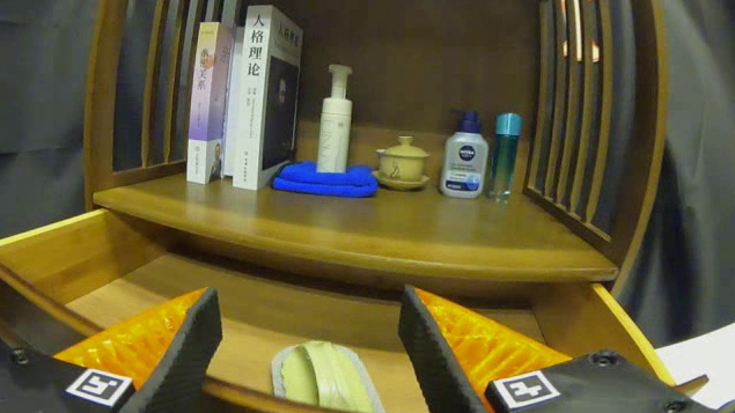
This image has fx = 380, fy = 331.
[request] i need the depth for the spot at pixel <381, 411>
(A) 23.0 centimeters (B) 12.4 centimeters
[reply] (A) 23.0 centimeters
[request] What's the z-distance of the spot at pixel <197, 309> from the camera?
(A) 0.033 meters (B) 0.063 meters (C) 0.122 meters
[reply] (C) 0.122 meters
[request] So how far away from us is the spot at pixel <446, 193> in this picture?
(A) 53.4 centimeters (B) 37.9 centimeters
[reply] (A) 53.4 centimeters
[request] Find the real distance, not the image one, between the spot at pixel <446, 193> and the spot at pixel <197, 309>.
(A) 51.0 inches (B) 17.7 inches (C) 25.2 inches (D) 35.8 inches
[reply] (B) 17.7 inches
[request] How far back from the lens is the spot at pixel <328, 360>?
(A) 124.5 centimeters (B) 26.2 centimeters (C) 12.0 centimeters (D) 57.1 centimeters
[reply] (B) 26.2 centimeters
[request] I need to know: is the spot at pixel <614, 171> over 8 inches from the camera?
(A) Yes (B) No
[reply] (A) Yes
